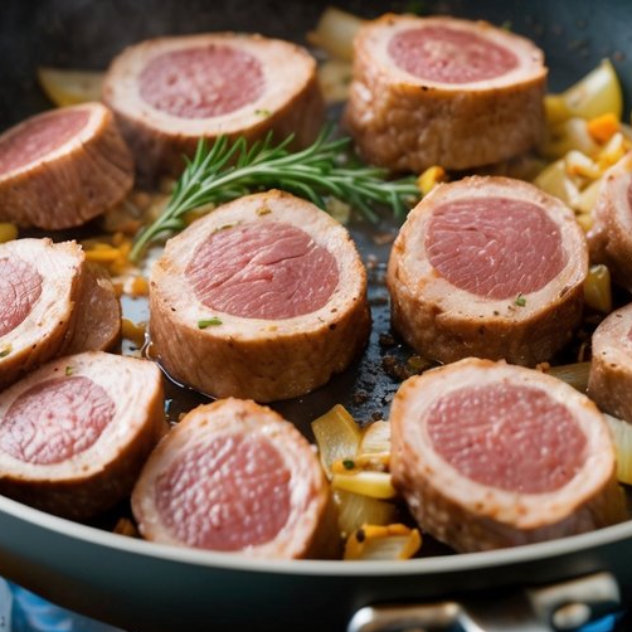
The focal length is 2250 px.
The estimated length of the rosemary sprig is 85 mm.
